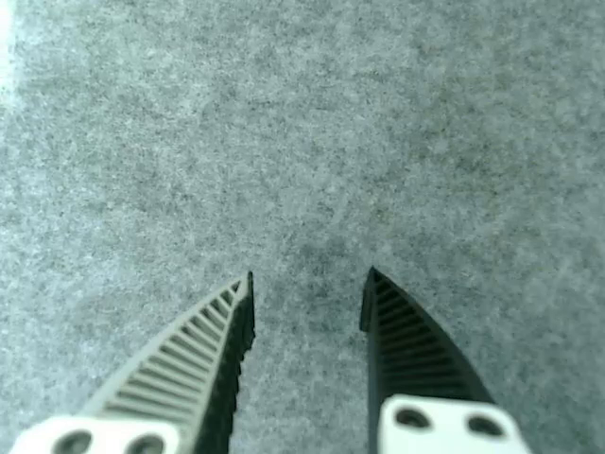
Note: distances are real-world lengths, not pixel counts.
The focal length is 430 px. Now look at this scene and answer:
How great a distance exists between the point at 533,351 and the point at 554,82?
10.6 cm

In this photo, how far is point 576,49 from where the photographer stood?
17.4 cm

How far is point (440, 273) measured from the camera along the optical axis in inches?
6.39

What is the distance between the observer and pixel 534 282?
16.3 centimetres

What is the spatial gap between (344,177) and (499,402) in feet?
0.332

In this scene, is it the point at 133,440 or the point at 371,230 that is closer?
the point at 133,440

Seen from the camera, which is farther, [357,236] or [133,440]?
[357,236]

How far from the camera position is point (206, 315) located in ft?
0.367

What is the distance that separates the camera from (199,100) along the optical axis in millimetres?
167

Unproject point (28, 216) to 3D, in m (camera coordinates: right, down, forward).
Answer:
(-0.102, -0.005, 0.161)

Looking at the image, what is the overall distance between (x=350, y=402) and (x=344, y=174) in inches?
3.34

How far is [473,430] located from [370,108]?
4.89 inches

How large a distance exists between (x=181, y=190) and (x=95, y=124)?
0.042m

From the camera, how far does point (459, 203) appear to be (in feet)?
0.542

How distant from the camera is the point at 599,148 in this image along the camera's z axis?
0.556 ft

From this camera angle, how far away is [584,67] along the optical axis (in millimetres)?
173

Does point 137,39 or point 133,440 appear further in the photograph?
point 137,39

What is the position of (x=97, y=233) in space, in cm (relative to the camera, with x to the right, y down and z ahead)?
(-7.6, 0.2, 16.1)

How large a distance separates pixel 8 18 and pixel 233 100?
0.316ft

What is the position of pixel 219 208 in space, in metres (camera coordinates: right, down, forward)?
(-0.031, -0.008, 0.163)

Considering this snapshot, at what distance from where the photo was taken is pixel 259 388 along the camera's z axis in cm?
15.7
